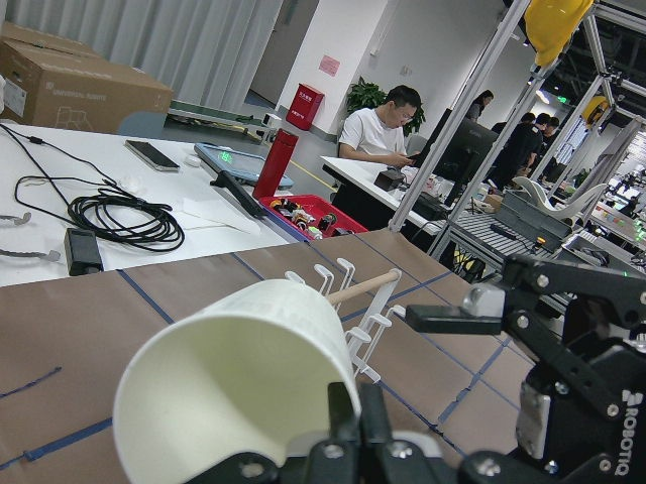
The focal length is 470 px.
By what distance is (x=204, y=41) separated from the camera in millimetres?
4029

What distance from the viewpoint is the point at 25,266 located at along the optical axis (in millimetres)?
731

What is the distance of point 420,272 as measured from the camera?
1.26m

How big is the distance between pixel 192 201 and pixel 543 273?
3.576ft

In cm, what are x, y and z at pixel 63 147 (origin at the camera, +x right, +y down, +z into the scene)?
(-63.9, -23.5, 113.8)

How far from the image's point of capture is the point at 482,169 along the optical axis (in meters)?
1.88

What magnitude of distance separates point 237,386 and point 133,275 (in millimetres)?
555

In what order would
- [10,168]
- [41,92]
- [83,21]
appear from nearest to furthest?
[10,168], [41,92], [83,21]

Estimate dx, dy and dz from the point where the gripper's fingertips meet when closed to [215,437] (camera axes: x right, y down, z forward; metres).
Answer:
(-0.057, 0.021, 0.029)

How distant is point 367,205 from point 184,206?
1231mm

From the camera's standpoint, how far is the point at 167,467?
0.544 ft

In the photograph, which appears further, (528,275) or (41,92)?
(41,92)

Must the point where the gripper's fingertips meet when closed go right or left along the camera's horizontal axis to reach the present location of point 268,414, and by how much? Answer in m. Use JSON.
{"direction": "left", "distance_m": 0.038}

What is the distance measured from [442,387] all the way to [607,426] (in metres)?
0.64

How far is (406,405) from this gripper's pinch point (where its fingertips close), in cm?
61.1

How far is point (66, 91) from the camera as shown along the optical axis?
2.54m

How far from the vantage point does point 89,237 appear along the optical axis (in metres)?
0.82

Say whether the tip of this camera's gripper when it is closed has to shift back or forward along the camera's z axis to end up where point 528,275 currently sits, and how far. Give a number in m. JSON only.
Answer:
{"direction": "forward", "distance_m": 0.045}

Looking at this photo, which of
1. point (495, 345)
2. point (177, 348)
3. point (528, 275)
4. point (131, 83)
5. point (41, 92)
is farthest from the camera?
point (131, 83)

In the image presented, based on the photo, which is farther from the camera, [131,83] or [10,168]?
[131,83]

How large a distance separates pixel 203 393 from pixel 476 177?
6.076 ft

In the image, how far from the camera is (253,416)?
0.685 ft

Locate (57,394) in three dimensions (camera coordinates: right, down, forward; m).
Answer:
(-0.276, 0.155, 0.481)

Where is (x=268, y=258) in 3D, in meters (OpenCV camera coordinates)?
(-0.115, 0.030, 0.949)

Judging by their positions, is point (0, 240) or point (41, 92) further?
point (41, 92)

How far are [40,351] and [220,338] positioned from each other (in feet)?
1.37

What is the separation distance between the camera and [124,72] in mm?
3032
